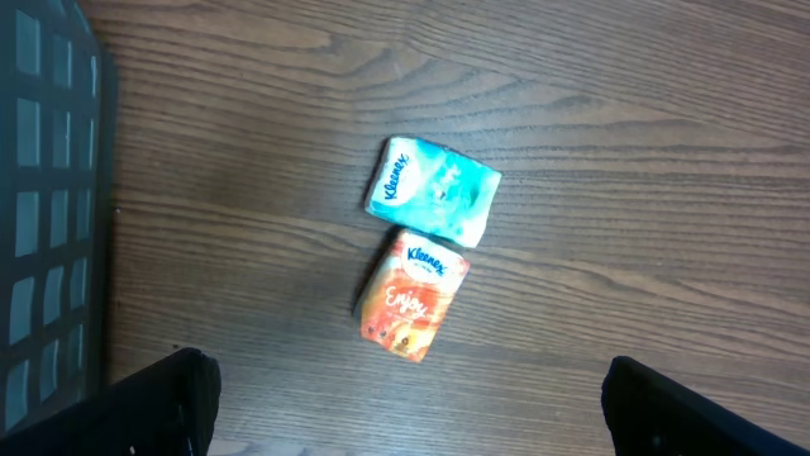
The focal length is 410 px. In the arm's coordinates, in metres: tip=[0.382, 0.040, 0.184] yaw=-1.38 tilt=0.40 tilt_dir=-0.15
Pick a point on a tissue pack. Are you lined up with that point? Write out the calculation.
Tissue pack: at (432, 194)
Where the gripper would land: (365, 255)
Gap right in the picture ≈ 0.040 m
Gap up in the picture ≈ 0.042 m
Picture right, in the arm's axes = (cos(yaw), sin(yaw)) = (cos(-1.38), sin(-1.38)) = (0.190, -0.982)
Picture up, in the arm's axes = (-sin(yaw), cos(yaw)) = (0.982, 0.190)
Move = gap right × picture right + gap up × picture up = 0.040 × (0.190, -0.982) + 0.042 × (0.982, 0.190) = (0.049, -0.031) m
New position = tip + move = (0.382, 0.040) + (0.049, -0.031) = (0.431, 0.009) m
Length of the move = √(0.049² + (-0.031)²) = 0.058 m
Lined up (within 0.02 m)? 0.058 ≥ 0.02, so no
